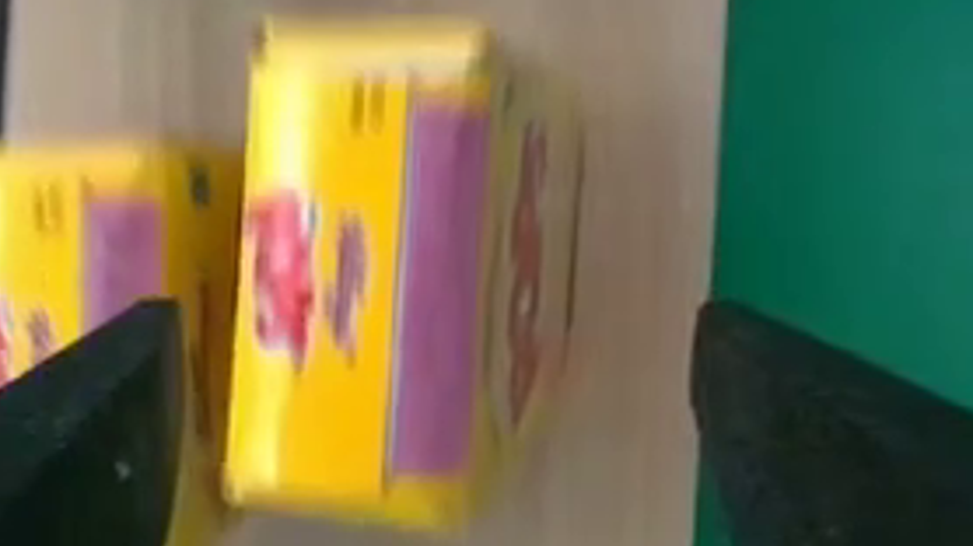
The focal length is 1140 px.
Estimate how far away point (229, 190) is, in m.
0.206
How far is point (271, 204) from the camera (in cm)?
17.2
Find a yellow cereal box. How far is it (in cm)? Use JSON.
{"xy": [418, 155], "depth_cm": 16.4}
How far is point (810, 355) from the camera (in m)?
0.091
